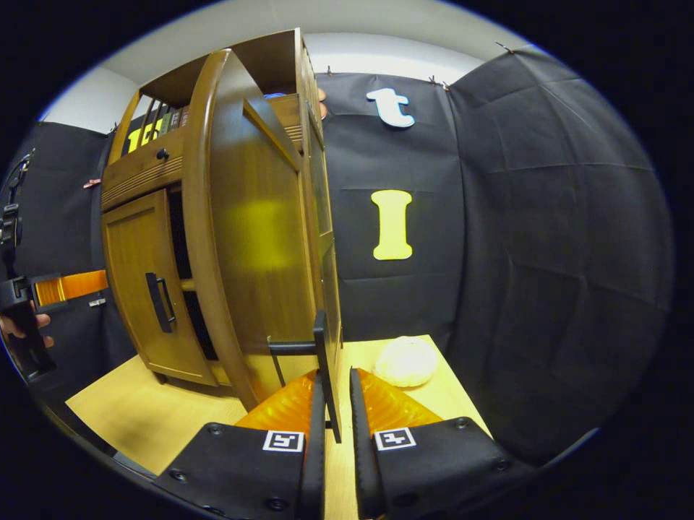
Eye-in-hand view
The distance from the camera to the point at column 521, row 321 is 66.0 centimeters.
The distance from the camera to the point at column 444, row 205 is 95.0 centimeters.
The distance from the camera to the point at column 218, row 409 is 42.3 centimeters.
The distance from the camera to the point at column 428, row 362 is 51.6 centimeters.
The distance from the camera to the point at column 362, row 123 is 84.8 centimeters.
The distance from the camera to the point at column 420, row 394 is 48.6 centimeters.
